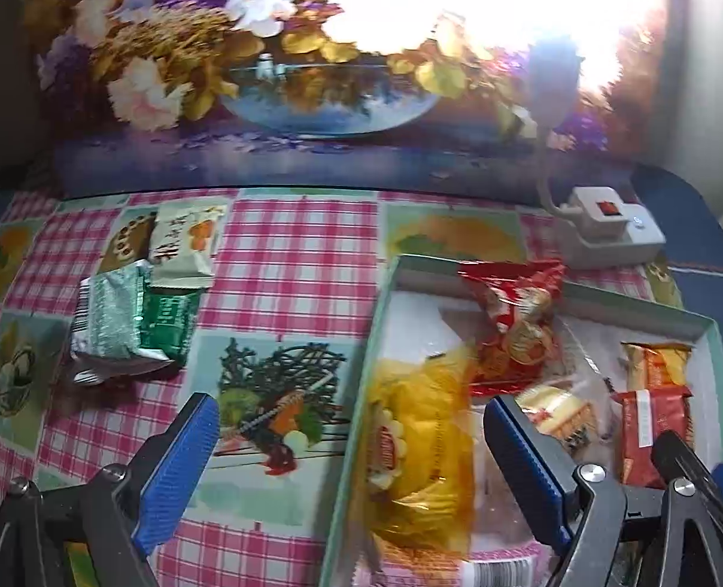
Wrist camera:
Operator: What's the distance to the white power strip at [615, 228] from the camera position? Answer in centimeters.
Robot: The depth is 23.7 cm.
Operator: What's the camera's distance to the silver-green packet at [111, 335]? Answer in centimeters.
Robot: It's about 17.9 cm away.
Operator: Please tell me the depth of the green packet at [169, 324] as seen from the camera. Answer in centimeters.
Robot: That's 21.2 cm.
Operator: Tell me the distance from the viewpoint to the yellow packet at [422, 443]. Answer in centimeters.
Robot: 15.3 cm.
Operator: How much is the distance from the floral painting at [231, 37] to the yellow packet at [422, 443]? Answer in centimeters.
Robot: They're about 29.9 cm apart.
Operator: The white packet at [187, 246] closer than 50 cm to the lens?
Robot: yes
